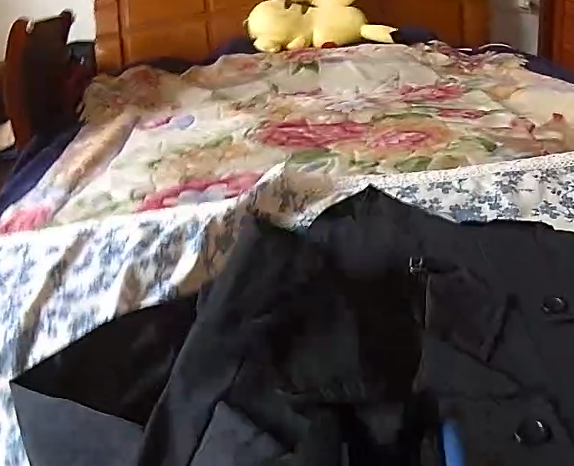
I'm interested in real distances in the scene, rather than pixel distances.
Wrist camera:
So how far is the spot at pixel (490, 358) from the spot at pixel (52, 30)?
Answer:
Best guess: 137.9 cm.
I want to know how far the spot at pixel (232, 120) is from the camera.
Answer:
The spot at pixel (232, 120) sits about 116.8 cm away.
What is the range offset of the spot at pixel (535, 217) behind the spot at pixel (431, 336)?
Answer:
The spot at pixel (535, 217) sits 19.4 cm further back.
